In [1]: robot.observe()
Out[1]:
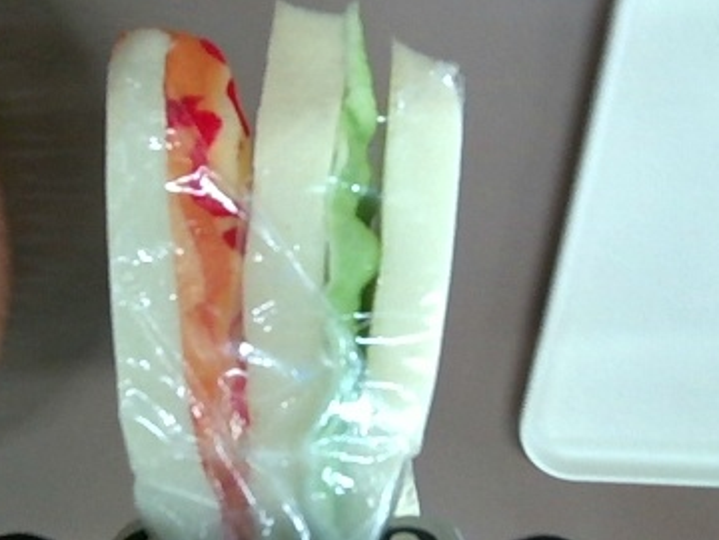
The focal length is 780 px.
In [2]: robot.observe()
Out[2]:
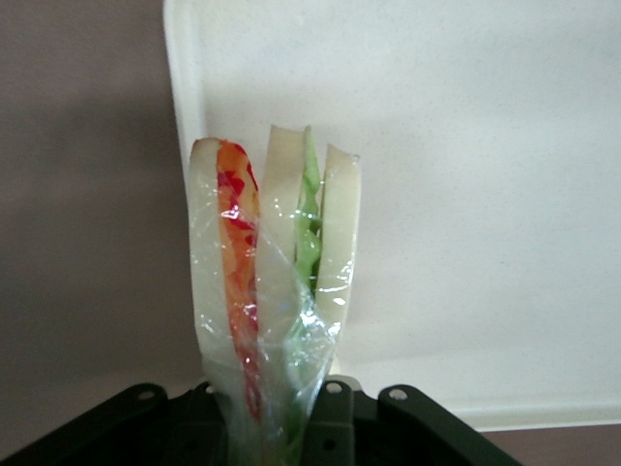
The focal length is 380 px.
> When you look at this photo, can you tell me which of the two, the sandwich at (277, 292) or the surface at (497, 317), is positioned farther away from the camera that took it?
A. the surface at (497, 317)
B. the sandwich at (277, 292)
A. the surface at (497, 317)
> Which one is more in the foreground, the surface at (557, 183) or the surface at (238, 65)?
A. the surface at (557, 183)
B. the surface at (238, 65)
B. the surface at (238, 65)
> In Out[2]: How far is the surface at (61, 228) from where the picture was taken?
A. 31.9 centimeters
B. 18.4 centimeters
B. 18.4 centimeters
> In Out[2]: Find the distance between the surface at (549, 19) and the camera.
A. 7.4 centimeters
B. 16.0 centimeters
B. 16.0 centimeters
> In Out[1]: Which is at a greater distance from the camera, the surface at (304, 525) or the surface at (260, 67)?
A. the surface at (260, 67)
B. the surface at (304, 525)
A. the surface at (260, 67)
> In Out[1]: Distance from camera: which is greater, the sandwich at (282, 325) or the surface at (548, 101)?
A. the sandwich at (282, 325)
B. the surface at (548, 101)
B. the surface at (548, 101)
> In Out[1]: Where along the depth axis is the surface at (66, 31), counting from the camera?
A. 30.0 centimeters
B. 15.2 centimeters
A. 30.0 centimeters
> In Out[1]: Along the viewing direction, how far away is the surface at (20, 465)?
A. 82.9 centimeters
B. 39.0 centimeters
B. 39.0 centimeters
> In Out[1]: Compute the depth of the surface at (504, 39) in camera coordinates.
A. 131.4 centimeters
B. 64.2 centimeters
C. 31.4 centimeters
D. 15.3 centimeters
C. 31.4 centimeters
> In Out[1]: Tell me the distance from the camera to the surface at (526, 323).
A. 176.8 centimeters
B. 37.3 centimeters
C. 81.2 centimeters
B. 37.3 centimeters
